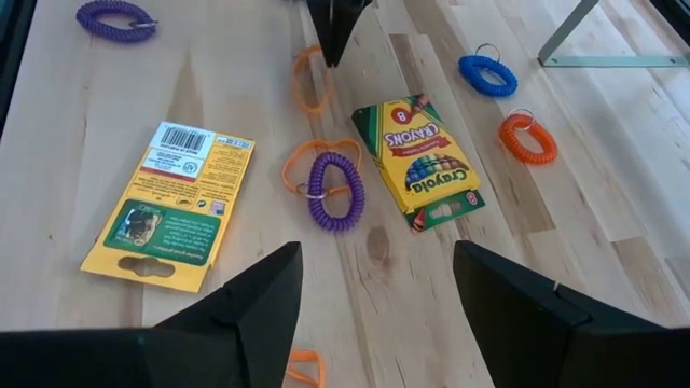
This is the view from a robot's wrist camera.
**Question:** Lateral offset, tool tip to the yellow-and-green crayon box seen at 421,160 in cm? No need to be exact. Return JSON. Positive means left.
**Answer:** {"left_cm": -4}

**Question:** State whether the blue coil seen at 472,64 appears left or right of the gripper. Return JSON.
**Answer:** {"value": "right"}

**Question:** Where is the blue coil seen at 472,64 vertically relative to where my hand is pointing, in the wrist camera image in cm? No need to be exact. Return JSON. Use signs: + is up.
**Answer:** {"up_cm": 5}

**Question:** Which side of the fingers is the orange coil seen at 519,122 on, and how far over in cm? No need to be exact. Return JSON. Count left as positive.
**Answer:** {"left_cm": -14}

**Question:** left or right for the purple coil seen at 336,224
Return JSON.
**Answer:** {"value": "left"}

**Question:** depth from camera for the yellow-and-green crayon box seen at 421,160
I need it in cm. No need to be exact. Return JSON.
**Answer:** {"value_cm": 28}

